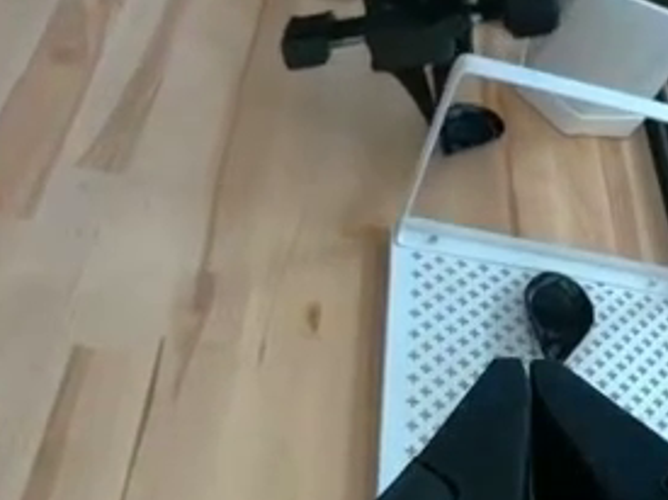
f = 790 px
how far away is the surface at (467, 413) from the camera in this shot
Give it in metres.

It's roughly 0.085 metres from the lens.

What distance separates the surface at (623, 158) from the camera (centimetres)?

It's 65.4 centimetres away.

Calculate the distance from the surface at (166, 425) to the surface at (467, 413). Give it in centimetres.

The distance is about 37.0 centimetres.

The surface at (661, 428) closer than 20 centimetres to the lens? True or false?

false

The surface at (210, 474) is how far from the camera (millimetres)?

419 millimetres or so.

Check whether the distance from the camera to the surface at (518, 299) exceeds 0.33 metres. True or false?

true

